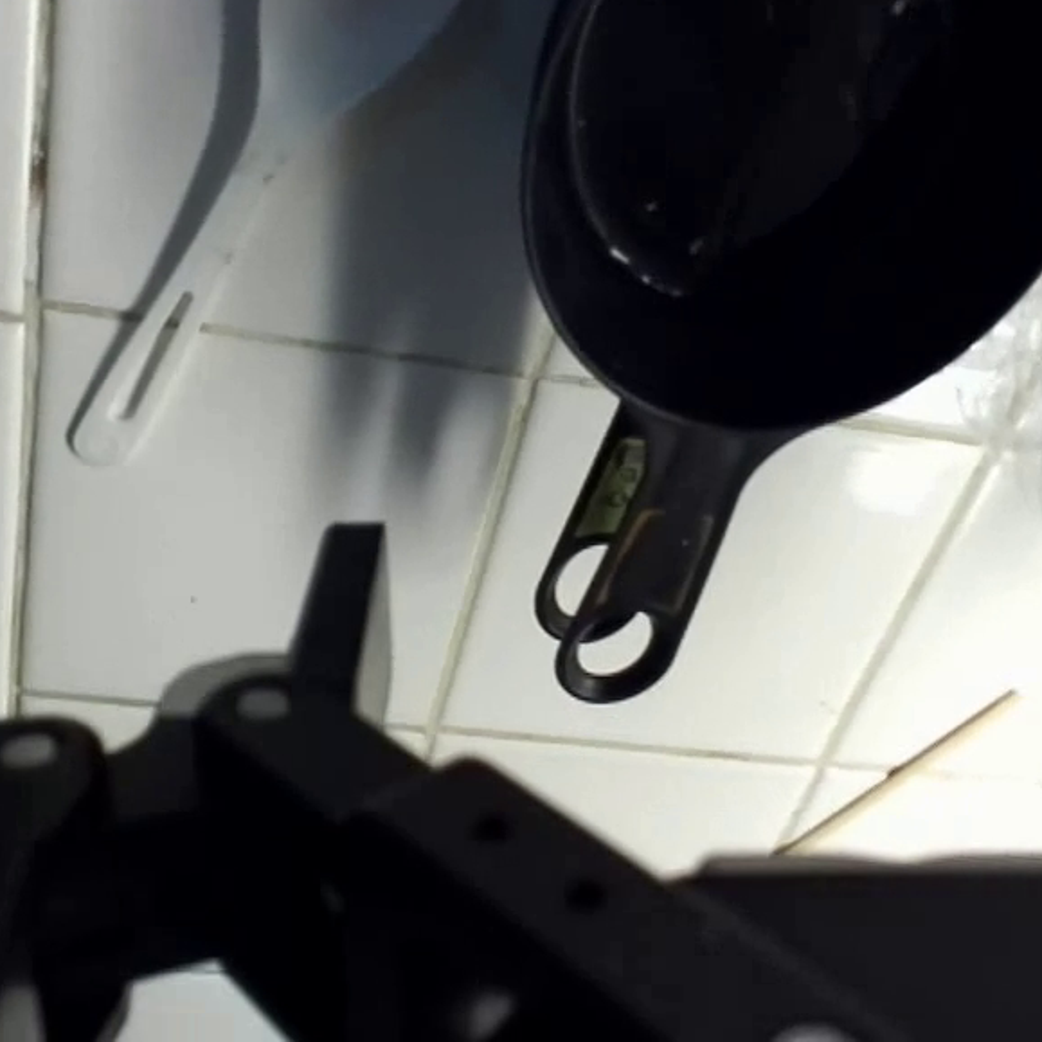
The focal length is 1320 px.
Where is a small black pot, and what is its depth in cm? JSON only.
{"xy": [841, 40], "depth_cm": 24.3}
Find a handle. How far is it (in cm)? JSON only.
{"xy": [673, 468], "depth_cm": 23.2}
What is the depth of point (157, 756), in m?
0.115
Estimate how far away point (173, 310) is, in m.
0.267
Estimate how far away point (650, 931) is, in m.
0.080
